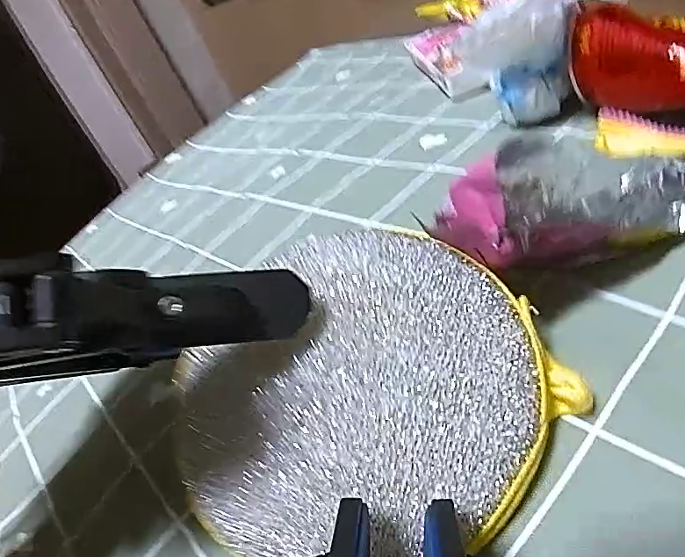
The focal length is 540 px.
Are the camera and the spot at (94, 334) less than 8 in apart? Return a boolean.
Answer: True
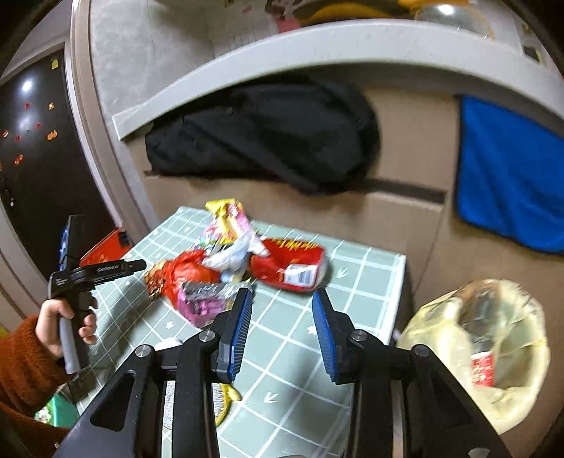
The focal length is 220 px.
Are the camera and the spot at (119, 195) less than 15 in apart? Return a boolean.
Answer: False
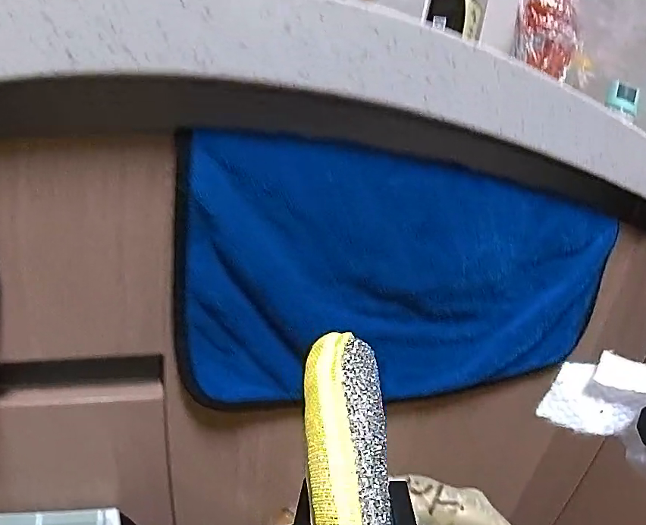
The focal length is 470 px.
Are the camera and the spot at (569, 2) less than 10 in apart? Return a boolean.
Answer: False
